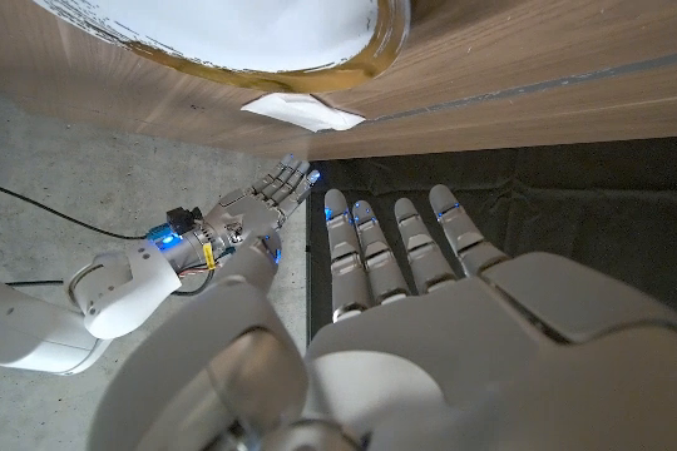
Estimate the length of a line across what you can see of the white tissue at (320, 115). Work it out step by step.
Real size ≈ 15.7 cm
Opposite edges: (261, 97), (353, 126)
Apparent size = √((353 - 261)² + (126 - 97)²) = 96 px
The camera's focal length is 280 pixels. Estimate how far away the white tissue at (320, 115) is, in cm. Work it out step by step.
Depth = focal length · real size / apparent size = 280 · 15.7 / 96 = 45.8 cm
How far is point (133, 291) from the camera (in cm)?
33.5
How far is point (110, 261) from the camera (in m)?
0.346
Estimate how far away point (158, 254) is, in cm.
36.2
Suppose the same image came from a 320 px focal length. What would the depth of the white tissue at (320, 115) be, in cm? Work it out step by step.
Depth = focal length · real size / apparent size = 320 · 15.7 / 96 = 52.3 cm
